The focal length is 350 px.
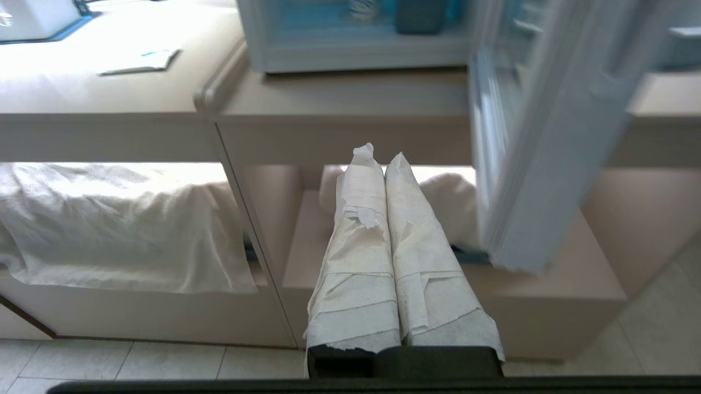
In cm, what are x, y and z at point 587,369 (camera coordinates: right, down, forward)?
(73.1, 53.2, 108.3)

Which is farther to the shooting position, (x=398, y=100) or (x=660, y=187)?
(x=660, y=187)

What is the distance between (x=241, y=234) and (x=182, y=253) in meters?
0.158

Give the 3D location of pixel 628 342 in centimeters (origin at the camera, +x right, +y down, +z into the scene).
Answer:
(90.3, 47.4, 114.3)

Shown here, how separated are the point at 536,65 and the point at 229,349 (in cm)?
124.8

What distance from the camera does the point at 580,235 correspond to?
37.35 inches

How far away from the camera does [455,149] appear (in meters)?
0.545

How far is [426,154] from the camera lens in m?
0.554

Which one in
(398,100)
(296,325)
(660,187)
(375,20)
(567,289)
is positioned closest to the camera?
(398,100)

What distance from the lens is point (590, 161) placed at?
0.211 metres

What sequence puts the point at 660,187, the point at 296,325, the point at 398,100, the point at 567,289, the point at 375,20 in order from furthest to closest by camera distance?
the point at 296,325, the point at 567,289, the point at 660,187, the point at 375,20, the point at 398,100

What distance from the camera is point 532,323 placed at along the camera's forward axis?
929mm

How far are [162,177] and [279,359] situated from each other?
2.220 ft

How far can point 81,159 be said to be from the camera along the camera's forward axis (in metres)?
0.610

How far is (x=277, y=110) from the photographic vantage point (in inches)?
20.50

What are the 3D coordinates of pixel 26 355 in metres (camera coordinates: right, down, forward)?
(-1.100, 0.534, 1.194)

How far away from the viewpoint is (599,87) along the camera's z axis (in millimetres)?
180

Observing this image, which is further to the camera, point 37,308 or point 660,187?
point 37,308

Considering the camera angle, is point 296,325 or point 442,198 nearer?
point 442,198

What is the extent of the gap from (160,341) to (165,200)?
0.625 metres

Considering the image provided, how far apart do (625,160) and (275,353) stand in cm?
107.5

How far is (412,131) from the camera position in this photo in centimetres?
52.3

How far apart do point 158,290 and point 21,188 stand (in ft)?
1.447
